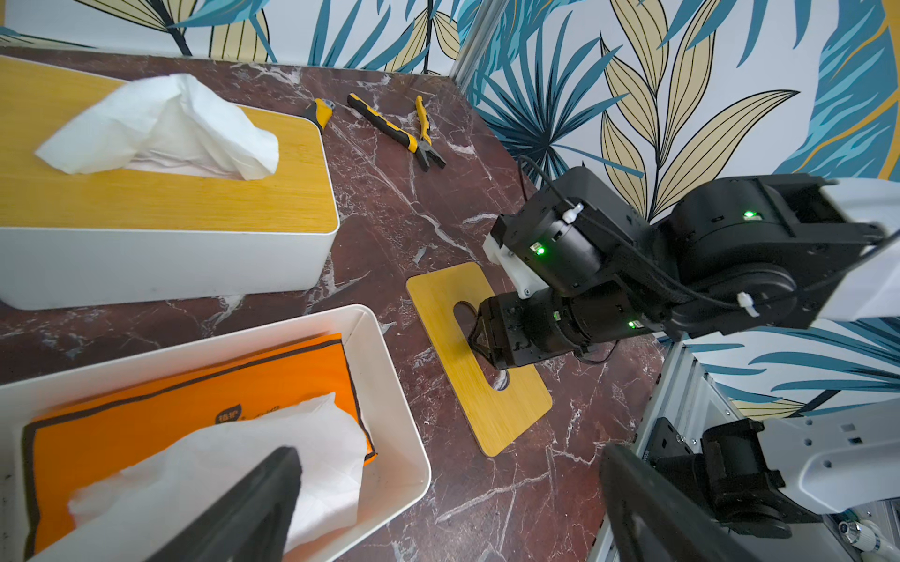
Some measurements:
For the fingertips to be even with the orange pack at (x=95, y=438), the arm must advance 4.3 cm.
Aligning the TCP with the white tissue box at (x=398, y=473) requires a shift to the left.
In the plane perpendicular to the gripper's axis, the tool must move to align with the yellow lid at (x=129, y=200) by 19.9 cm to the left and 4.1 cm up.
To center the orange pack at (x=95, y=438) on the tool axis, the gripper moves 17.5 cm to the left and 4.7 cm down.
